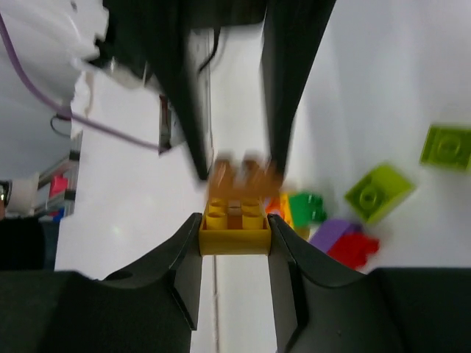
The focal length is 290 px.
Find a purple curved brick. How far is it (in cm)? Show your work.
Position in the image: (331, 229)
Endpoints: (326, 221), (338, 239)
Apparent size = sqrt((338 - 326)^2 + (239 - 221)^2) = 22 px
True size ≈ 1.8 cm
Depth = focal length * true size / apparent size = 290 * 1.8 / 22 = 23.7 cm
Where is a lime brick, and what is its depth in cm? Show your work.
Position in the image: (383, 187)
Endpoints: (356, 212), (399, 173)
Apparent size = sqrt((399 - 356)^2 + (212 - 173)^2) = 58 px
True size ≈ 4.7 cm
Depth = focal length * true size / apparent size = 290 * 4.7 / 58 = 23.5 cm
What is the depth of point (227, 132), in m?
0.406
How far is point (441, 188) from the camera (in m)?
0.227
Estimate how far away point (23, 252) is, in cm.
82.4
